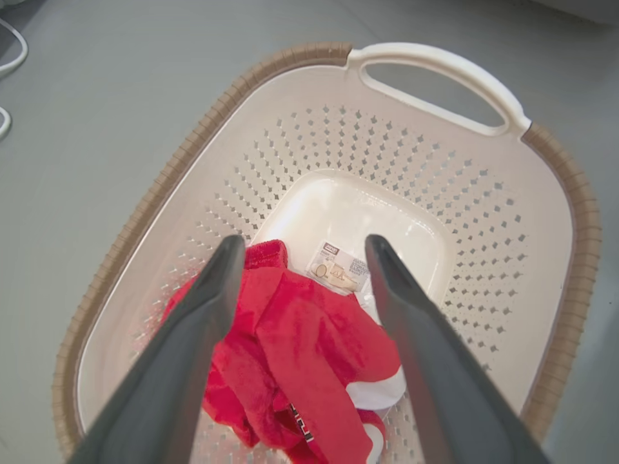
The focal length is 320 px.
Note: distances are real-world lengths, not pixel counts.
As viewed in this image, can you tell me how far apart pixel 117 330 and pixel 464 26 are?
19.21 inches

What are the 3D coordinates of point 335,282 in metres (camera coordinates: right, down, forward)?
(0.027, 0.051, 0.319)

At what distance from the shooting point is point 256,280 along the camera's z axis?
0.239 metres

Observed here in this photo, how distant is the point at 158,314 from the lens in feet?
0.791

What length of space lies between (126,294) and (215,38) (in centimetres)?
36.5

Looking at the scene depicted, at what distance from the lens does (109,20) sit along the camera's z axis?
0.442 m

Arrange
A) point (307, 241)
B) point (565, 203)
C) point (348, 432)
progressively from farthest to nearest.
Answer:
point (307, 241) > point (348, 432) > point (565, 203)

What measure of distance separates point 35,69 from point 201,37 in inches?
9.99

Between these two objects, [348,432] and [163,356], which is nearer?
[163,356]

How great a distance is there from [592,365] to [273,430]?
299mm

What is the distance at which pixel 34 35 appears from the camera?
1.480 feet

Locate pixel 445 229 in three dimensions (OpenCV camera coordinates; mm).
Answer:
(131, -3, 298)

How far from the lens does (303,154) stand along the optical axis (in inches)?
11.70

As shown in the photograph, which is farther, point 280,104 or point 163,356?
point 280,104

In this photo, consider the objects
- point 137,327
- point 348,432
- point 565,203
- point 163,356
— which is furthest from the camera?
point 137,327

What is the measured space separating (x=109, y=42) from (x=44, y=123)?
14.5cm

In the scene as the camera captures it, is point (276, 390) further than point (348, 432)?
Yes

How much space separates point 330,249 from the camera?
1.067 ft

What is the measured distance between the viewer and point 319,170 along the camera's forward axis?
325 mm

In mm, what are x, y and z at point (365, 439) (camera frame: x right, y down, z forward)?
(37, 133, 204)

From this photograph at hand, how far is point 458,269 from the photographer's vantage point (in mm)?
277

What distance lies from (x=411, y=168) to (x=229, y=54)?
0.295 metres

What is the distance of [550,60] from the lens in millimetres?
355
